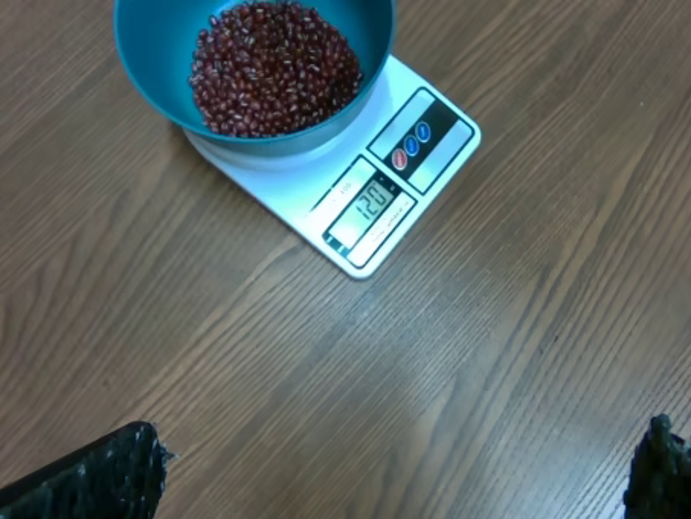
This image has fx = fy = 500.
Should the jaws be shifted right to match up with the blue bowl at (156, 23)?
No
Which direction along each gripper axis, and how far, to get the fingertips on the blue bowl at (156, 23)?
Left: 0.158 m, up: 0.079 m, forward: 0.280 m
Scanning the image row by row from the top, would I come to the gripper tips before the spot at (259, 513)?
Yes
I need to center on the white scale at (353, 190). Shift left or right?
Left
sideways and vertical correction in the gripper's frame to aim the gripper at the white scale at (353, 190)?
Left: 0.038 m, down: 0.031 m
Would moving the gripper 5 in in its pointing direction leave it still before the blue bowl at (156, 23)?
Yes
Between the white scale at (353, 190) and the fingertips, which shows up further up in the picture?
The white scale at (353, 190)
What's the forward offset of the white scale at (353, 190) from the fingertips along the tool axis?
Approx. 0.282 m
